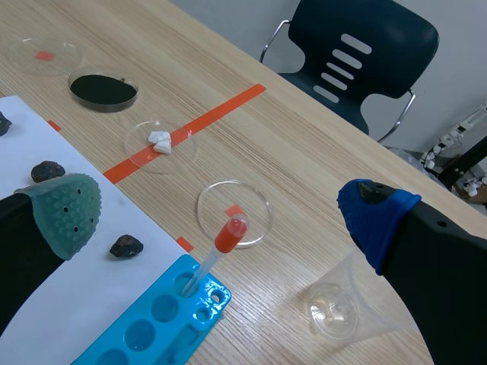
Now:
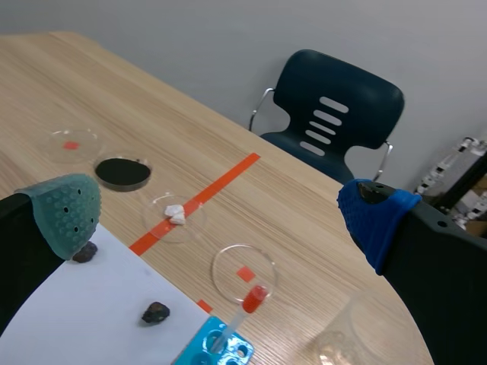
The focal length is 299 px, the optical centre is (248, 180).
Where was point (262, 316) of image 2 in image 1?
[249, 260]
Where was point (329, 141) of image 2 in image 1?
[345, 87]
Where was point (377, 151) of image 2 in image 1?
[397, 101]
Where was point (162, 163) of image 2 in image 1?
[151, 85]
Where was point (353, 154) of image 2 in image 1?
[371, 103]
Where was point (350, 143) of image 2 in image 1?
[369, 90]
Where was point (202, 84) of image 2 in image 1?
[211, 12]
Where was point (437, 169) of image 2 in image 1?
[458, 128]
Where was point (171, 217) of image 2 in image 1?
[155, 145]
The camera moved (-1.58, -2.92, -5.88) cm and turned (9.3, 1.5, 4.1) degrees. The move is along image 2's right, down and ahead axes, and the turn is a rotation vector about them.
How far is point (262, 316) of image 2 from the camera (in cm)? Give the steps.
In image 1: (249, 260)
Lens distortion: small
With the camera's turn undone = (249, 260) rotated by (-9.3, -1.5, -4.1) degrees = (249, 315)
Parallax in x = 249 − 262 = -13 px
Pixels from centre = 249 − 248 = 1 px
Depth = (focal length × move right − pixels from centre × move ahead) ÷ parallax = (299 × (-1.58) − 1 × (-5.88)) ÷ (-13) = (-472.42 − (-5.88)) ÷ (-13) = -466.54 ÷ (-13) = 35.9 cm
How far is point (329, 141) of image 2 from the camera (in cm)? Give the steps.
In image 1: (345, 87)
Lens distortion: small
With the camera's turn undone = (345, 87) rotated by (-9.3, -1.5, -4.1) degrees = (328, 133)
Parallax in y = 133 − 141 = -8 px, too small to triangulate
Estimated depth ≈ 122.5 cm
